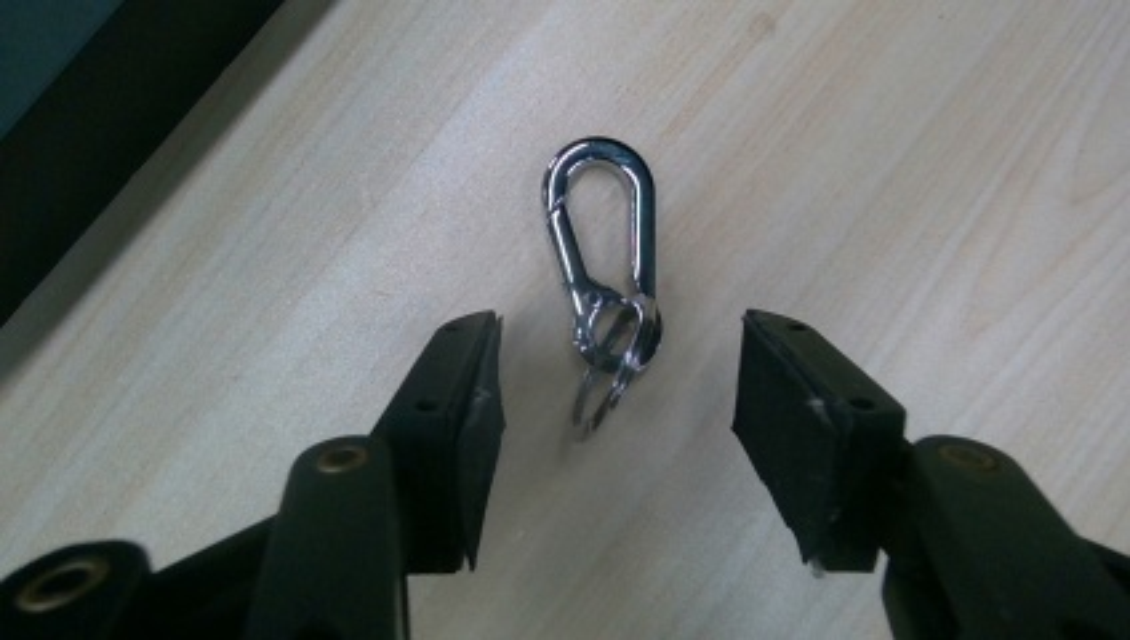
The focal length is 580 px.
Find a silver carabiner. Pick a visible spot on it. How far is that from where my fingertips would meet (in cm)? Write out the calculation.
Where the fingertips would meet: pixel (614, 358), depth ≈ 11.4 cm
Silver carabiner: pixel (616, 353), depth ≈ 12.3 cm
Forward = object depth - fingertip depth = 12.3 - 11.4 = 0.9 cm
Right of the fingertips ≈ 0.1 cm
Down from the fingertips ≈ 0.0 cm
Distance = √(forward² + right² + down²) = √(0.9² + 0.1² + 0.0²) = 0.9 cm
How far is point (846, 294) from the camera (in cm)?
12.9
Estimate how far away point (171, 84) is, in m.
0.107
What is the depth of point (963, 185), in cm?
13.1
